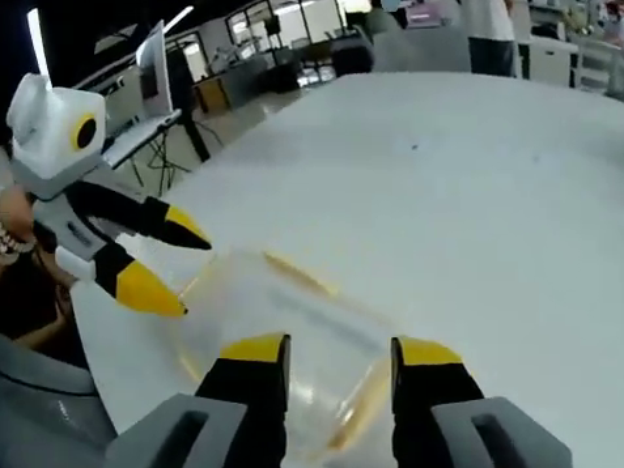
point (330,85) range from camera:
94.9 cm
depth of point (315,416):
18.7 cm
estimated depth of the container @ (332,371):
21.2 cm
